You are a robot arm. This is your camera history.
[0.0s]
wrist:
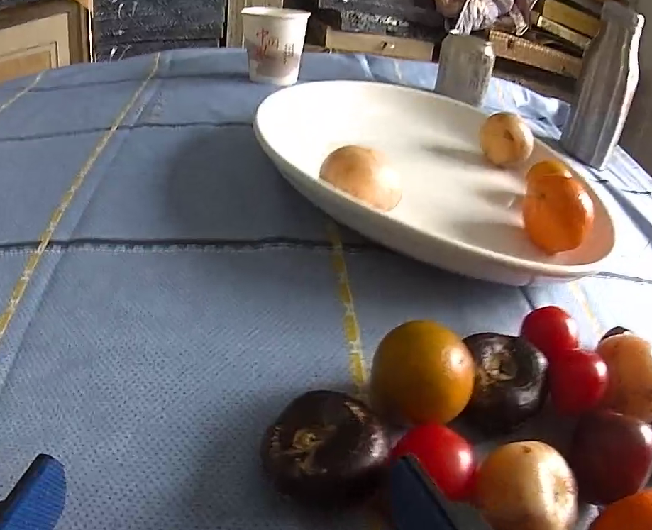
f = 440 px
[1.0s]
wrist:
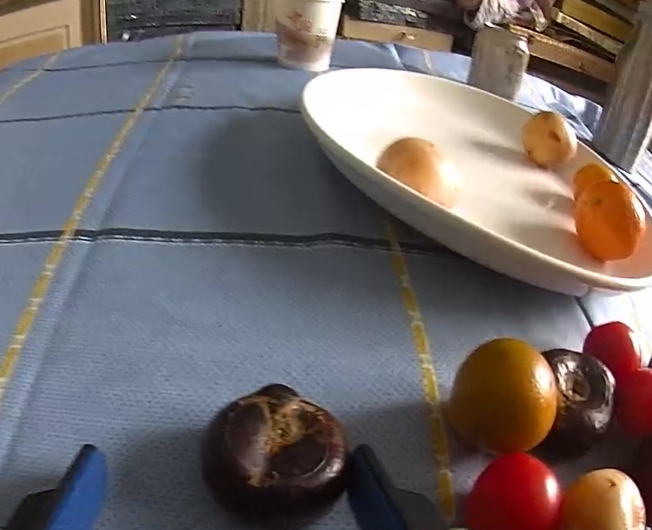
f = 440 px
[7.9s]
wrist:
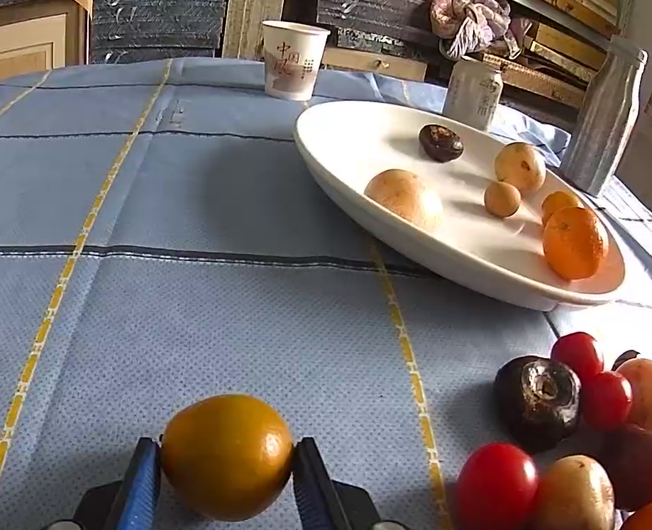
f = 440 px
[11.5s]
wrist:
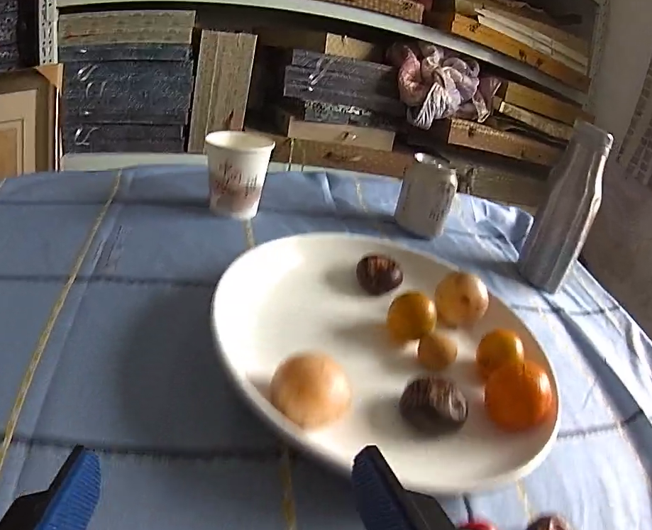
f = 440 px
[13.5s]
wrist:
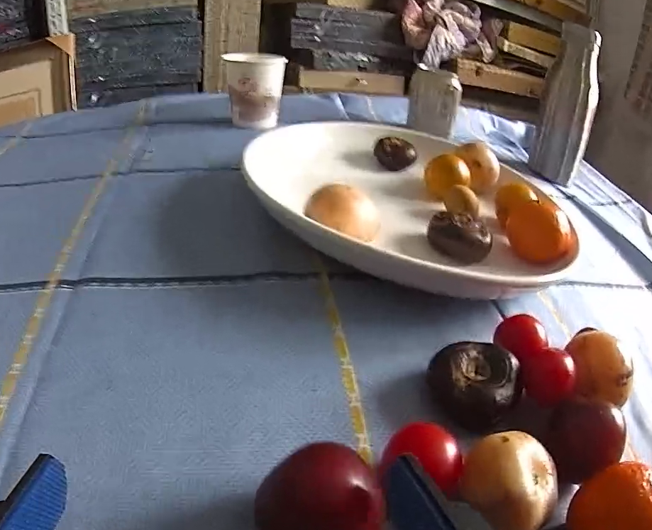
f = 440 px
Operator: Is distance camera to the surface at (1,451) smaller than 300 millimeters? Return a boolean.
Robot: true
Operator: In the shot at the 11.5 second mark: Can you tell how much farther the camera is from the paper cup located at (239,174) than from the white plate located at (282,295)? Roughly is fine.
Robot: 106 millimeters
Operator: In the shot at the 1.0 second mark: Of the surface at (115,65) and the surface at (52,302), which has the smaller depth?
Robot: the surface at (52,302)
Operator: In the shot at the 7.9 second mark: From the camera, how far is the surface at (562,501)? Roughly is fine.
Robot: 114 millimeters
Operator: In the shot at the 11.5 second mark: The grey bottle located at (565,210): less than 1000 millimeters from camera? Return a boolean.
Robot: true
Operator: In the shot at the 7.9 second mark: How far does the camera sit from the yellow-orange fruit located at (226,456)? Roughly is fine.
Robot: 99 millimeters
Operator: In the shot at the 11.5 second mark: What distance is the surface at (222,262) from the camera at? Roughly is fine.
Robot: 383 millimeters
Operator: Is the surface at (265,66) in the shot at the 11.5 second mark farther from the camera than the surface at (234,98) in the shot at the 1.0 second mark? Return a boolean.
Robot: true
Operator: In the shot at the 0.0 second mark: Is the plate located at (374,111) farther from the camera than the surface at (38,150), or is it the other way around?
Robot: the plate located at (374,111)
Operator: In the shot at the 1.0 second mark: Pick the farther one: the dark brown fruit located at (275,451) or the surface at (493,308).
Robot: the surface at (493,308)
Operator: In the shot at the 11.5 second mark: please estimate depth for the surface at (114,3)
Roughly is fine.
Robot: 989 millimeters
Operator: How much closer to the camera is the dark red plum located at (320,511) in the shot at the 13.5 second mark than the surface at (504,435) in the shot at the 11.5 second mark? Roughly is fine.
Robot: 147 millimeters
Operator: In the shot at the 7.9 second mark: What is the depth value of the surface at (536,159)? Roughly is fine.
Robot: 339 millimeters
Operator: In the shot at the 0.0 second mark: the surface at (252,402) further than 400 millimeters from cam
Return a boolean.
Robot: false
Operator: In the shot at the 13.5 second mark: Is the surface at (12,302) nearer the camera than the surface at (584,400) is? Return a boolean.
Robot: false
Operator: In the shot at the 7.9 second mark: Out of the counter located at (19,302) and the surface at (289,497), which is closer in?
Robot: the surface at (289,497)
